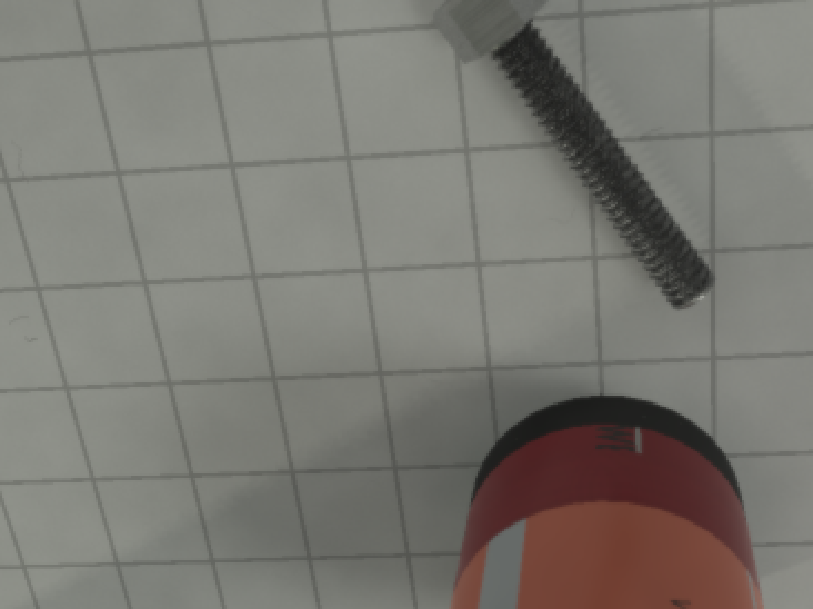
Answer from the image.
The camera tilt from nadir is 24 degrees.
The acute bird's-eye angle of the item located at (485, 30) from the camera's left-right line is 51 degrees.
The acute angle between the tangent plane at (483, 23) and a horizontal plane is 0 degrees.
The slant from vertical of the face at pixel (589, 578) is 0 degrees.
